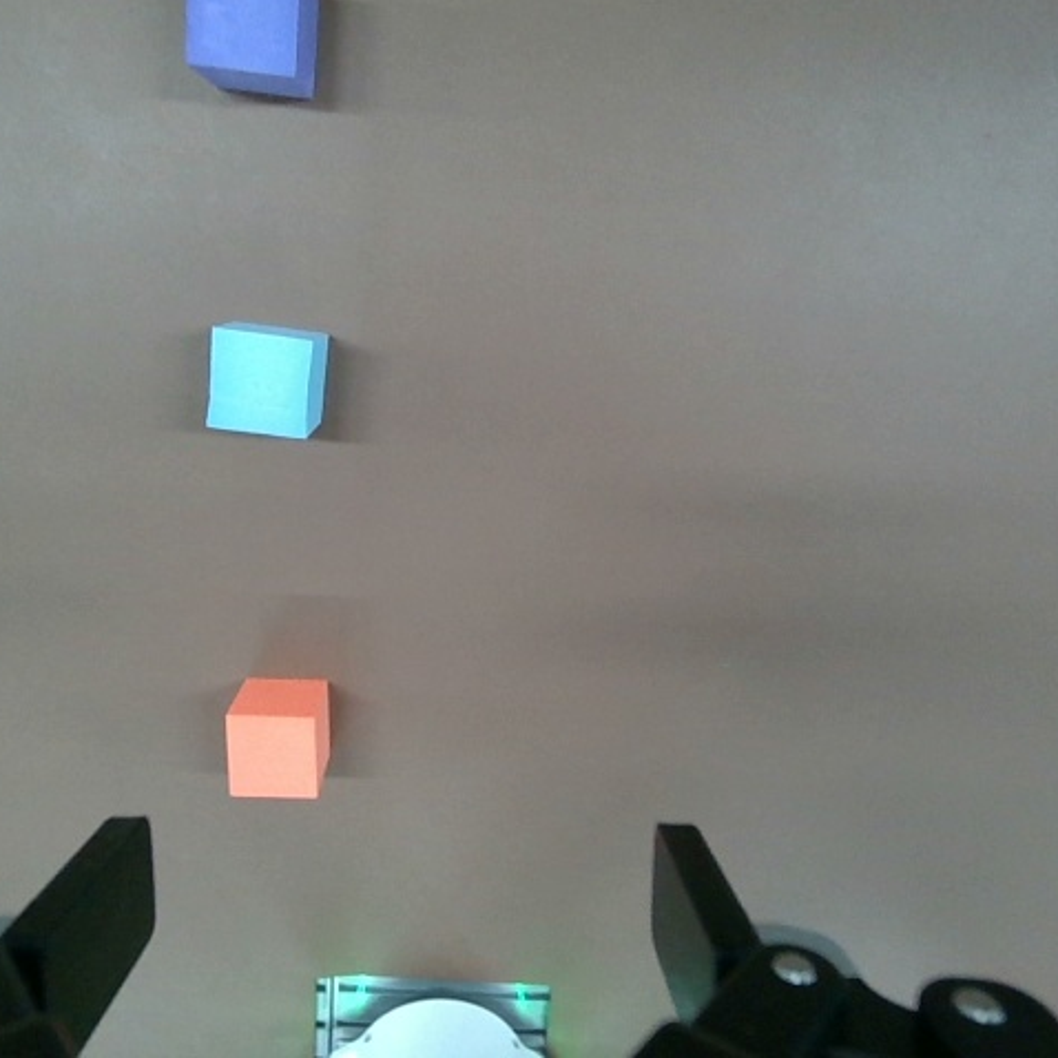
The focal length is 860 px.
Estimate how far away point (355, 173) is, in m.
0.534
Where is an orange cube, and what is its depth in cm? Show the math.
Position in the image: (277, 716)
Opposite edges: (277, 680), (277, 797)
Size in pixels = 797 - 680 = 117 px
Actual size ≈ 8.2 cm
Depth = focal length * actual size / size in pixels = 860 * 8.2 / 117 = 60.3 cm
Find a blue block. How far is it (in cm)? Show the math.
Position in the image: (249, 40)
Opposite edges: (187, 47), (315, 47)
Size in pixels = 315 - 187 = 128 px
Actual size ≈ 7.1 cm
Depth = focal length * actual size / size in pixels = 860 * 7.1 / 128 = 47.7 cm
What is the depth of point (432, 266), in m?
0.551
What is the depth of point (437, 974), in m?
0.715
